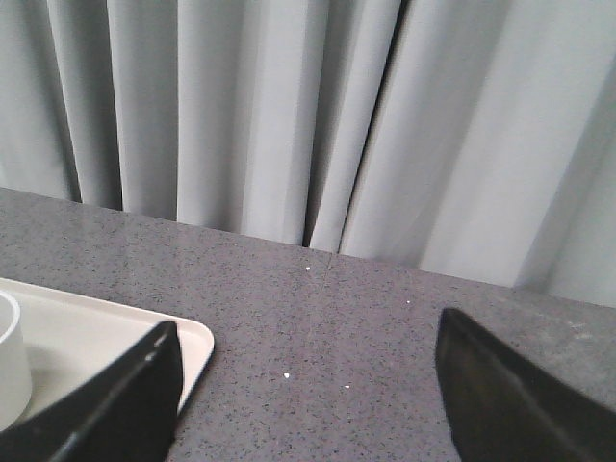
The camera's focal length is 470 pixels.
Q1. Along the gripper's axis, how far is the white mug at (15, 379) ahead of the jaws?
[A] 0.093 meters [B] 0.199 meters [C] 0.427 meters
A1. B

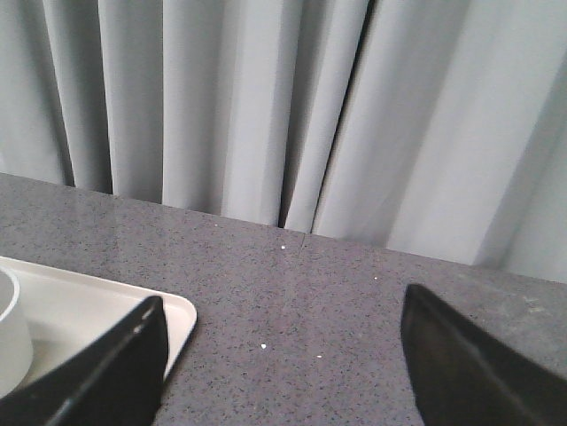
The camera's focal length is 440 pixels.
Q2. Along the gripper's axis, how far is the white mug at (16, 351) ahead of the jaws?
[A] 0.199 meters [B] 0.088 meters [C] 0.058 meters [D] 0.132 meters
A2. A

